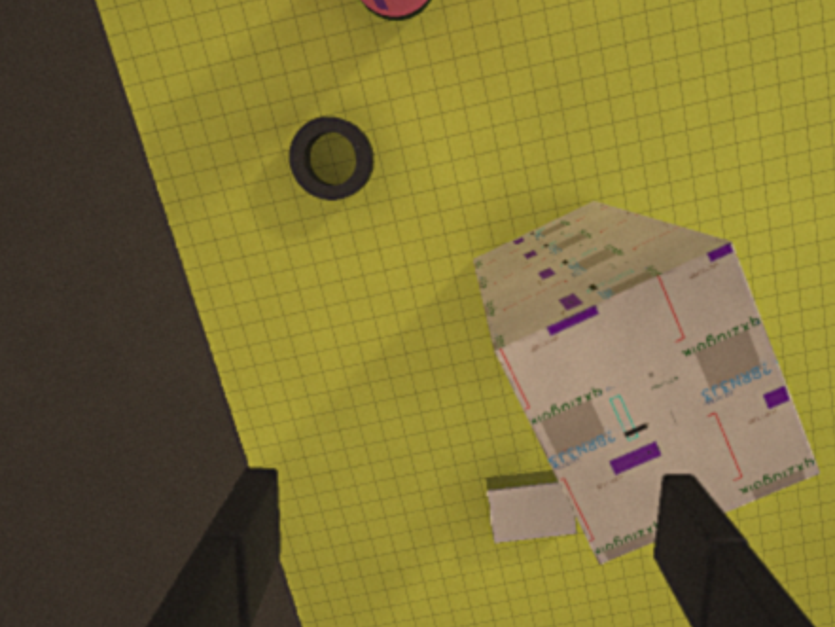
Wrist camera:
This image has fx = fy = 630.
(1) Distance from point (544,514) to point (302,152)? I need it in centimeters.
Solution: 28.9 cm
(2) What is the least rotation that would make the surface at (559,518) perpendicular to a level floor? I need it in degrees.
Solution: 90 deg
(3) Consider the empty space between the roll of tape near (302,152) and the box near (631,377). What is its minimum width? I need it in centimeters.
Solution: 8.4 cm
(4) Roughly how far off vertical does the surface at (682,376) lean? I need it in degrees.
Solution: 90 deg
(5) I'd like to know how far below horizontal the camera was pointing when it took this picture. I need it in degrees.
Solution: 76 deg
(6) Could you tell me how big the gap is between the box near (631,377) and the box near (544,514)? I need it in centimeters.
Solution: 6.9 cm
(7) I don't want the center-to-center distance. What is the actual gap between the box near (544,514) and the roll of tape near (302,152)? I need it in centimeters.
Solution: 21.8 cm
